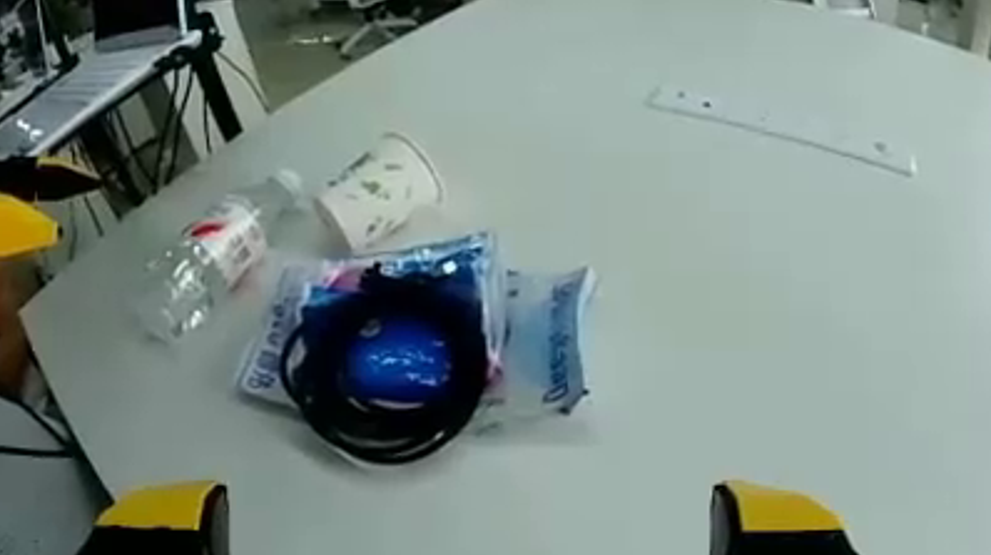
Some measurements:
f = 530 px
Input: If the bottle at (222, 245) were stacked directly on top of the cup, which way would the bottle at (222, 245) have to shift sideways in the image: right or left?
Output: right
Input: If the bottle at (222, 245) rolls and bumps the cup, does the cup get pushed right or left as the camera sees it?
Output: right
